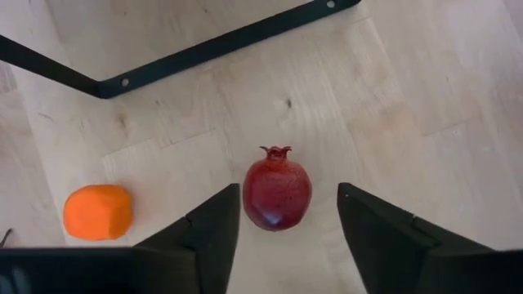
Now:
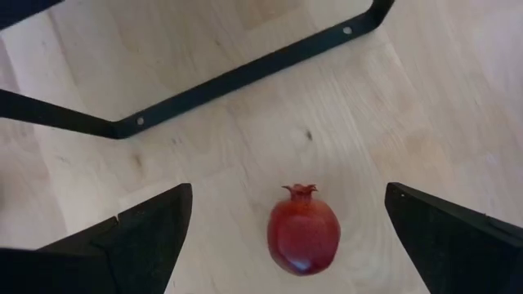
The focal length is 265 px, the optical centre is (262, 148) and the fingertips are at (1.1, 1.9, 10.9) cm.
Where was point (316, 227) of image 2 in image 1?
[288, 182]
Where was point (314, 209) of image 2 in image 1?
[287, 167]
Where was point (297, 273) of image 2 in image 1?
[267, 227]
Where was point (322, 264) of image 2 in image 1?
[293, 217]
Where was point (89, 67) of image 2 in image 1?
[76, 26]
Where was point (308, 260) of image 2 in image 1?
[279, 213]
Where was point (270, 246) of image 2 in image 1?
[244, 200]
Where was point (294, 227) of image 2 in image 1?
[268, 182]
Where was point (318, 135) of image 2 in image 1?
[297, 104]
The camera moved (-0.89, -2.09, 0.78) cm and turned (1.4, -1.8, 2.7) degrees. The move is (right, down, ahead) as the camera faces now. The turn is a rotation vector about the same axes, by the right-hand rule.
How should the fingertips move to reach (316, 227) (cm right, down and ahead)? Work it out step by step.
Same point in image 1: (288, 182)
Lens distortion: small
With the camera's turn undone = (288, 182) rotated by (-1.4, 1.8, -2.7) degrees = (298, 187)
Disparity in y = 187 − 227 = -40 px
Pixels from centre = 187 − 148 = 39 px
Depth = (focal length × move down − pixels from centre × move ahead) ÷ disparity = (265 × (-2.09) − 39 × 0.78) ÷ (-40) = (-553.85 − 30.42) ÷ (-40) = -584.27 ÷ (-40) = 14.6 cm
Right of the camera = (x − centre x) × depth ÷ focal length = (316 − 262) × 14.6 ÷ 265 = 3.0 cm
Down from the camera = (y − centre y) × depth ÷ focal length = (227 − 148) × 14.6 ÷ 265 = 4.4 cm
Offset = (right, down, depth) − fingertips = (3.0, 4.4, 14.6) − (1.1, 1.9, 10.9) = (1.9, 2.5, 3.7) cm
Is that point where the fingertips would close? no
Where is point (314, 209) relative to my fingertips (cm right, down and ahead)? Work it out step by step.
Same point in image 1: (287, 167)
Lens distortion: small
With the camera's turn undone = (287, 167) rotated by (-1.4, 1.8, -2.7) degrees = (297, 172)
Disparity in y = 172 − 209 = -37 px
Pixels from centre = 172 − 148 = 24 px
Depth = (focal length × move down − pixels from centre × move ahead) ÷ disparity = (265 × (-2.09) − 24 × 0.78) ÷ (-37) = (-553.85 − 18.72) ÷ (-37) = -572.57 ÷ (-37) = 15.5 cm
Right of the camera = (x − centre x) × depth ÷ focal length = (314 − 262) × 15.5 ÷ 265 = 3.0 cm
Down from the camera = (y − centre y) × depth ÷ focal length = (209 − 148) × 15.5 ÷ 265 = 3.6 cm
Offset = (right, down, depth) − fingertips = (3.0, 3.6, 15.5) − (1.1, 1.9, 10.9) = (1.9, 1.7, 4.6) cm
Is that point where the fingertips would close? no
